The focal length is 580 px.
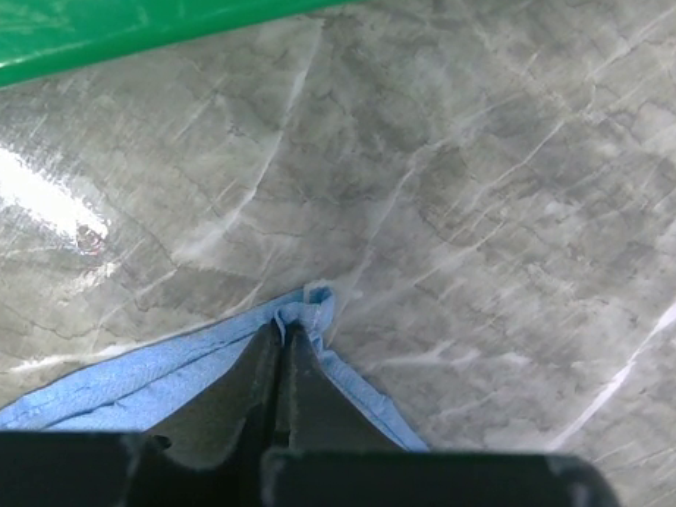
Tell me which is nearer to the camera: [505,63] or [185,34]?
[185,34]

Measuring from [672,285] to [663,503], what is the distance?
8.1cm

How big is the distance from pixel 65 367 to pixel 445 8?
12.8cm

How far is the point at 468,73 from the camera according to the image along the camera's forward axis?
0.14 meters

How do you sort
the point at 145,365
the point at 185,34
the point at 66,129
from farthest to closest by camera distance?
the point at 145,365 → the point at 66,129 → the point at 185,34

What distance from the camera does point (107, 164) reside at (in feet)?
0.43

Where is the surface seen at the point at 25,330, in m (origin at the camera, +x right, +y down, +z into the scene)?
(-0.079, 0.020, 0.140)

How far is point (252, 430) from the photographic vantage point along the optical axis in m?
0.08

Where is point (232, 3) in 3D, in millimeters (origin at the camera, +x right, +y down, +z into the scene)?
(-12, -29, 67)

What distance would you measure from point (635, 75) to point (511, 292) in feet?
0.20

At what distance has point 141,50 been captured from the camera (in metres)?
0.07

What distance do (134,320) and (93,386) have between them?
23 millimetres

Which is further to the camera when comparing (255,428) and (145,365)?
(145,365)

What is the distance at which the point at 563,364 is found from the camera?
16.8 cm

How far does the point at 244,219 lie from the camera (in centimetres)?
14.0

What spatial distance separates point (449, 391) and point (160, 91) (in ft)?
0.36

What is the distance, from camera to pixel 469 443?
0.17 meters

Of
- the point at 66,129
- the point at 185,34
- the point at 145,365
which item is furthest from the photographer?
the point at 145,365

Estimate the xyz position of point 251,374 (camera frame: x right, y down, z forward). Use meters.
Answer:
(-0.016, 0.022, 0.105)

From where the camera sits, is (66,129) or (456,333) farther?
(456,333)

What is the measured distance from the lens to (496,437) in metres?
0.17

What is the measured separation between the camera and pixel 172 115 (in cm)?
12.9
